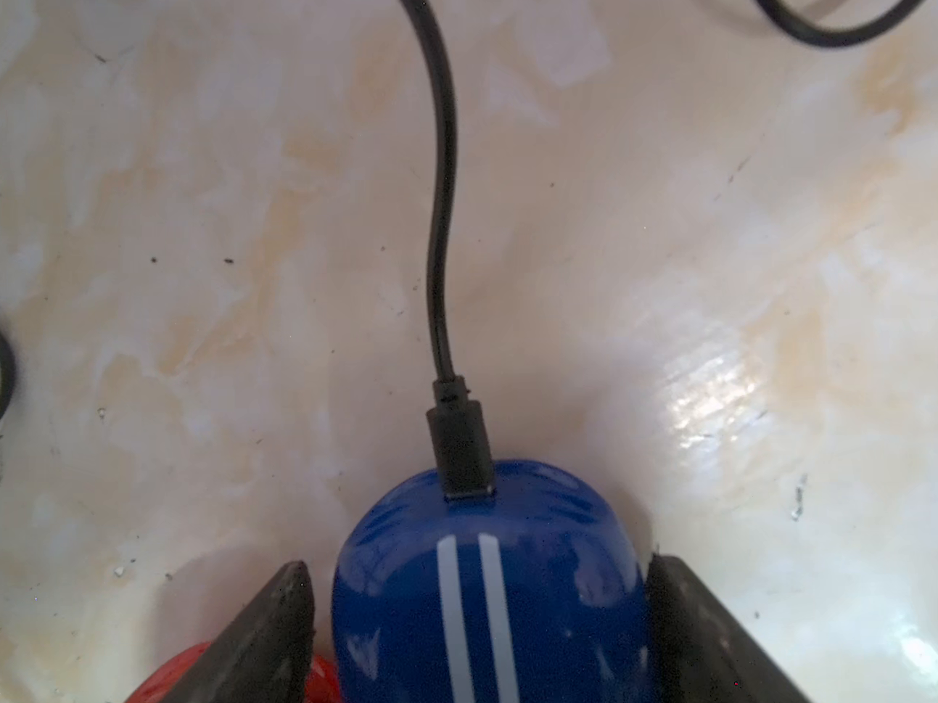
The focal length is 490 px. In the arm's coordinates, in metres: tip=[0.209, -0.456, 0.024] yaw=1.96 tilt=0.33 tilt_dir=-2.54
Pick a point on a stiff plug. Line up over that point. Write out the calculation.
Stiff plug: at (460, 444)
Spot straight below the gripper: (470, 596)
Offset right in the image ≈ -0.001 m
Offset up in the image ≈ 0.031 m
Image right, in the arm's axes = (cos(yaw), sin(yaw)) = (cos(1.96), sin(1.96)) = (-0.379, 0.925)
Image up, in the arm's axes = (-sin(yaw), cos(yaw)) = (-0.925, -0.379)
Move = offset right · image right + offset up · image up = -0.001 · (-0.379, 0.925) + 0.031 · (-0.925, -0.379) = (-0.028, -0.013) m
New position = tip + move = (0.209, -0.456) + (-0.028, -0.013) = (0.181, -0.469) m
Distance to move = √((-0.028)² + (-0.013)²) = 0.031 m
Already lined up (within 0.02 m)? 0.031 ≥ 0.02, so no
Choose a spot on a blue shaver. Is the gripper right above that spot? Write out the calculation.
Blue shaver: at (554, 625)
Spot straight below the gripper: (470, 596)
Offset right in the image ≈ 0.015 m
Offset up in the image ≈ 0.009 m (measured parallel to the ground, though from here the point appears below the landing spot)
Image right, in the arm's axes = (cos(yaw), sin(yaw)) = (cos(1.96), sin(1.96)) = (-0.379, 0.925)
Image up, in the arm's axes = (-sin(yaw), cos(yaw)) = (-0.925, -0.379)
Move = offset right · image right + offset up · image up = 0.015 · (-0.379, 0.925) + 0.009 · (-0.925, -0.379) = (-0.014, 0.010) m
New position = tip + move = (0.209, -0.456) + (-0.014, 0.010) = (0.195, -0.446) m
Distance to move = √((-0.014)² + 0.010²) = 0.017 m
Lined up (within 0.02 m)? 0.017 < 0.02, so yes
